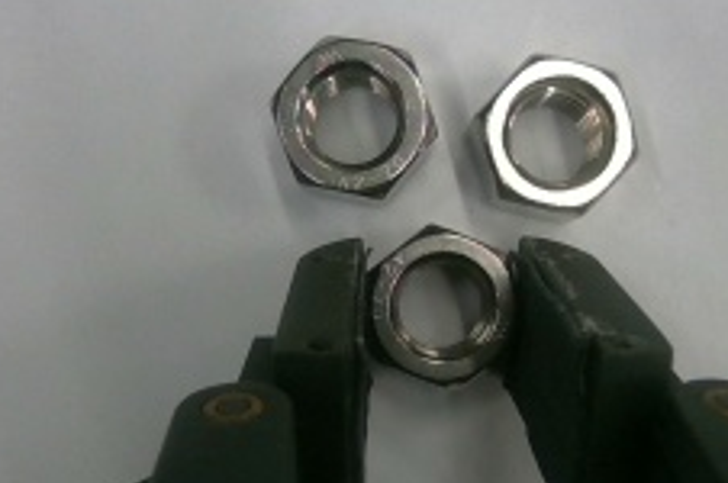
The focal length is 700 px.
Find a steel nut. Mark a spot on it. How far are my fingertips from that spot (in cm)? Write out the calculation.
Where the fingertips would meet: pixel (447, 359), depth ≈ 11.2 cm
Steel nut: pixel (452, 362), depth ≈ 8.9 cm
Ahead = object depth − fingertip depth = 8.9 − 11.2 = -2.3 cm
Right of the fingertips ≈ -0.1 cm
Down from the fingertips ≈ -0.1 cm
Total distance = √(ahead² + right² + down²) = √((-2.3)² + (-0.1)² + (-0.1)²) = 2.3 cm
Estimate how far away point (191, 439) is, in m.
0.067
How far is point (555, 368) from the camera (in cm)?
8.1
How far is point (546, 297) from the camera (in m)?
0.083
